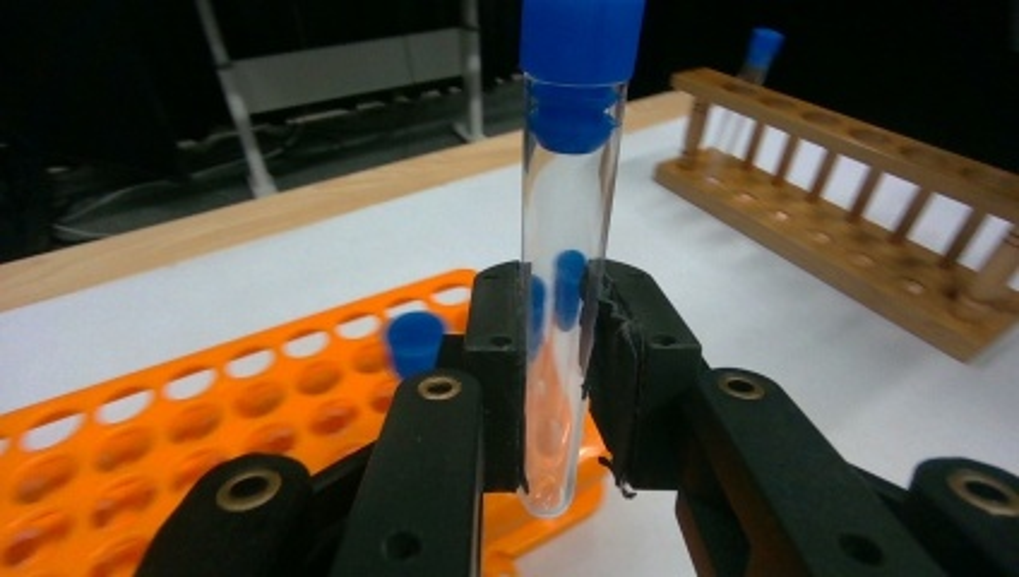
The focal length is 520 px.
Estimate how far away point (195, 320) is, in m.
0.299
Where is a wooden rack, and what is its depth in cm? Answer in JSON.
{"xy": [952, 304], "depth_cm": 28.5}
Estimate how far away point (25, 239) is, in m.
1.246
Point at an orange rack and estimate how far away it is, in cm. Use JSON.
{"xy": [111, 448], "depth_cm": 18.1}
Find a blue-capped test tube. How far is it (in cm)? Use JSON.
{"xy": [577, 39], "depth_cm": 5.4}
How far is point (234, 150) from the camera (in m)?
1.889
